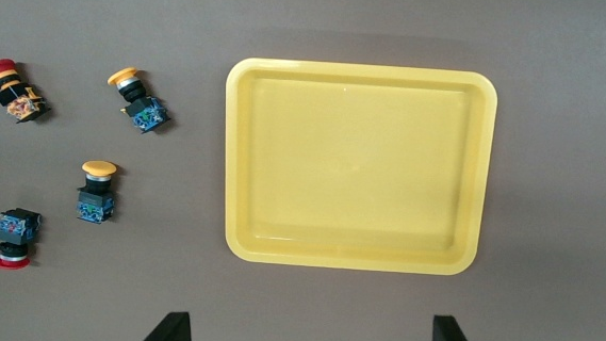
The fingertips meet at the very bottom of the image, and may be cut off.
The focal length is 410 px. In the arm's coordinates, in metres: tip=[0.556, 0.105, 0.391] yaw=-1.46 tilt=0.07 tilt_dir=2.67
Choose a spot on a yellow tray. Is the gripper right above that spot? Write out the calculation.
Yellow tray: at (358, 162)
Where the gripper would land: (344, 168)
Offset right in the image ≈ 0.020 m
Offset up in the image ≈ 0.008 m
Image right, in the arm's axes = (cos(yaw), sin(yaw)) = (cos(-1.46), sin(-1.46)) = (0.111, -0.994)
Image up, in the arm's axes = (-sin(yaw), cos(yaw)) = (0.994, 0.111)
Move = offset right × image right + offset up × image up = 0.020 × (0.111, -0.994) + 0.008 × (0.994, 0.111) = (0.010, -0.019) m
Goal = tip + move = (0.556, 0.105) + (0.010, -0.019) = (0.566, 0.086) m
Distance to move = √(0.010² + (-0.019)²) = 0.021 m
Lined up (within 0.02 m)? 0.021 ≥ 0.02, so no
